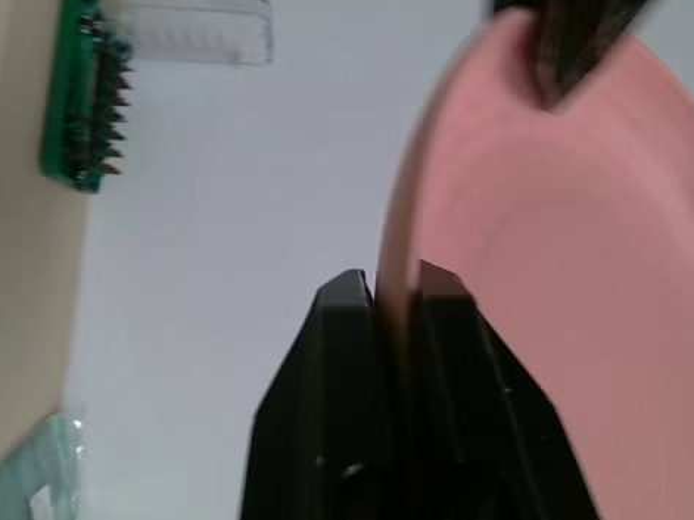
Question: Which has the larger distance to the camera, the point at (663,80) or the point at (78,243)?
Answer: The point at (78,243), by depth.

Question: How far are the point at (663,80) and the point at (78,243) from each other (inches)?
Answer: It's about 18.9 inches.

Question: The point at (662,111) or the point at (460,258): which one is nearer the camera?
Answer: It looks like the point at (460,258) is nearer.

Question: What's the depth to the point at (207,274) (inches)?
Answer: Its depth is about 21.4 inches.

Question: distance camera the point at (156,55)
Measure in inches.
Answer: Roughly 21.5 inches from the viewpoint.

